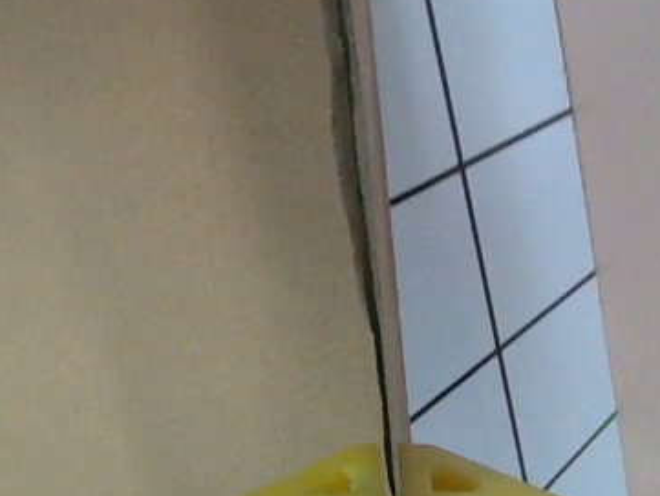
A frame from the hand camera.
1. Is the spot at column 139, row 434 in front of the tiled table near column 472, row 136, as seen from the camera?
Yes.
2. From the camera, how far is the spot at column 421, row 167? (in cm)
Approximately 32.4 centimeters.
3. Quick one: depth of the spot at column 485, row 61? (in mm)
Approximately 344 millimeters.
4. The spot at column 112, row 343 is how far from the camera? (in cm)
Approximately 17.9 centimeters.
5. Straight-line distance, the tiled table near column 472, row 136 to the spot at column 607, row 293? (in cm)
Approximately 15.2 centimeters.
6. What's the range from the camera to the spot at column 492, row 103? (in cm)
Approximately 35.1 centimeters.
